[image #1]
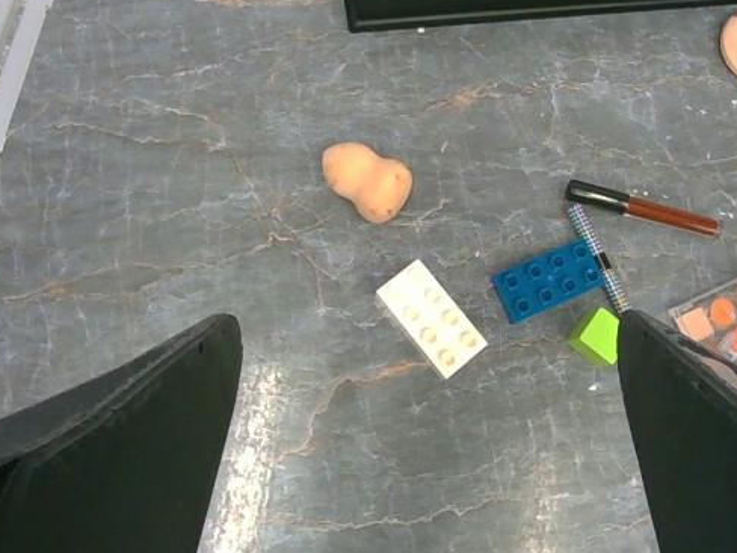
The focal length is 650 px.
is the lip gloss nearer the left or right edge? right
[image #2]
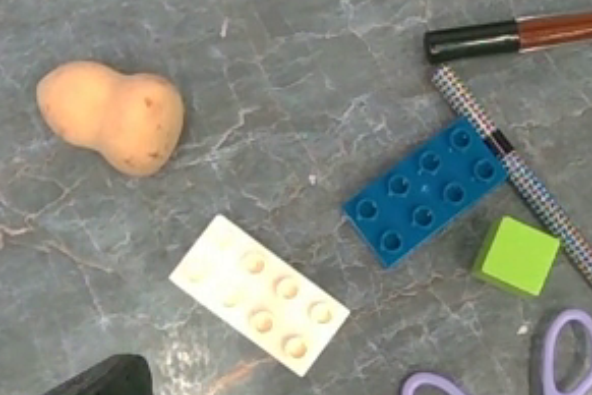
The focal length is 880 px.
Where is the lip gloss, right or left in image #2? right
